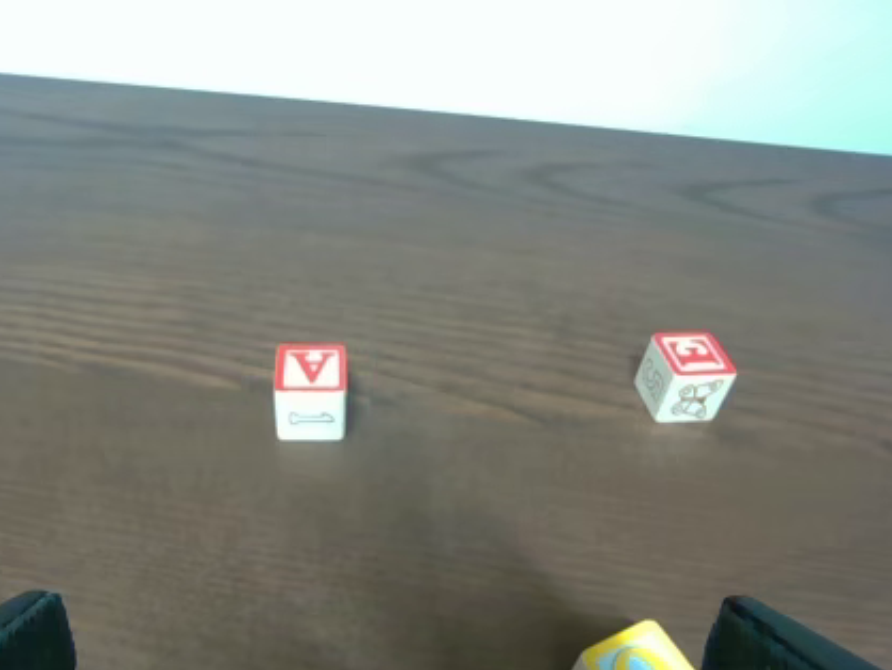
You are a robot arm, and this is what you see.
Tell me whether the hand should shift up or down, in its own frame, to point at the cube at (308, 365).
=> down
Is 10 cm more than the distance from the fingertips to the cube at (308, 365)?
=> no
